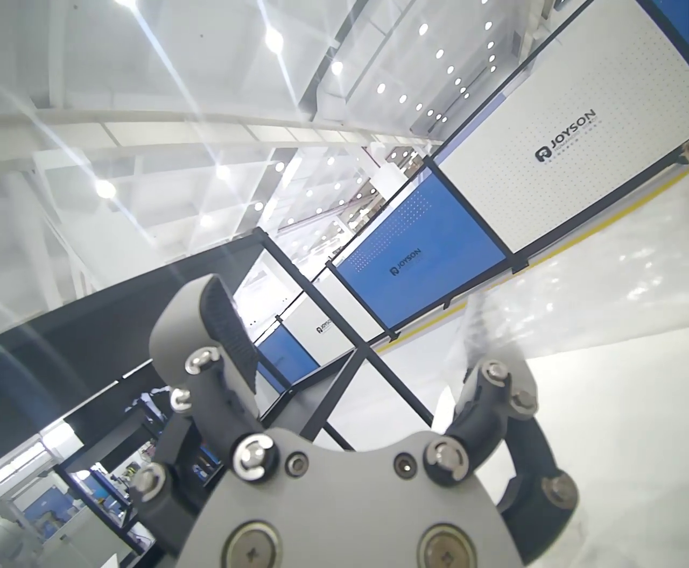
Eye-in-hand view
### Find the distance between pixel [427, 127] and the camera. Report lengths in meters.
5.90

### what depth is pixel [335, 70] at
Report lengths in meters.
4.12

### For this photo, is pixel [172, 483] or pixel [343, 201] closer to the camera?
pixel [172, 483]

